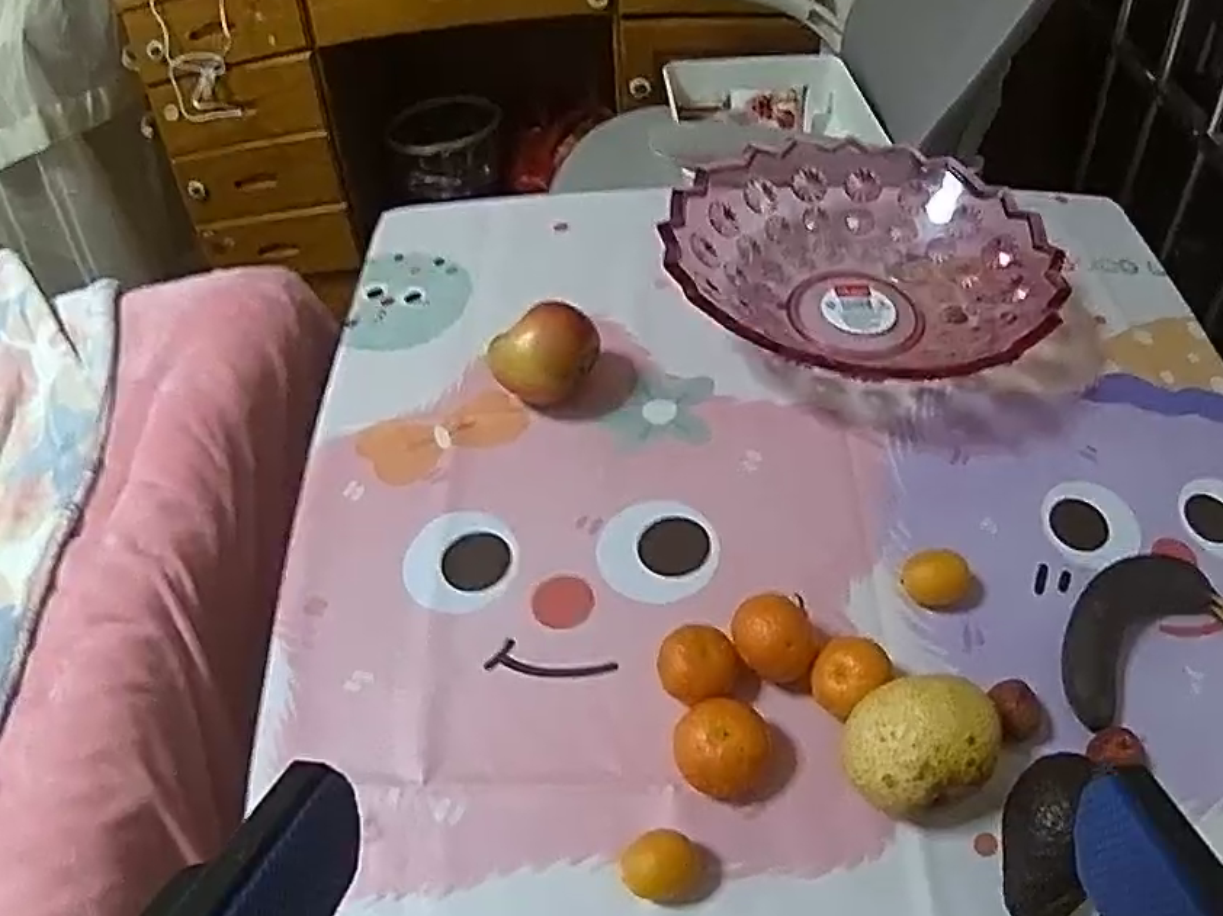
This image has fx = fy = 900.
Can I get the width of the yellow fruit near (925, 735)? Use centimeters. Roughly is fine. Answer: 7cm
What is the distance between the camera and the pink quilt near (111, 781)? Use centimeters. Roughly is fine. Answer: 55cm
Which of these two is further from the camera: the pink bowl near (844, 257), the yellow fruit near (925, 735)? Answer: the pink bowl
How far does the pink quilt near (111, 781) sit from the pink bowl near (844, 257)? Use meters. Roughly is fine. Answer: 0.70m
